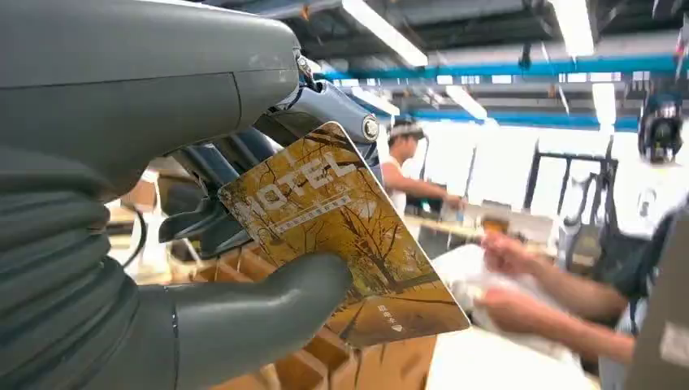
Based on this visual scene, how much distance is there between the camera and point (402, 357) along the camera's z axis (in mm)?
254

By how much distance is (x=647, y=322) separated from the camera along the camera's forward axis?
0.827 ft

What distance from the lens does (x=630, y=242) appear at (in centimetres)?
145.6

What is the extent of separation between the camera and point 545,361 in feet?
1.553

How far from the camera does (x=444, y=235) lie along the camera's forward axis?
2556 millimetres

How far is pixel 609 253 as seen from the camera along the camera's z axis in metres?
1.516
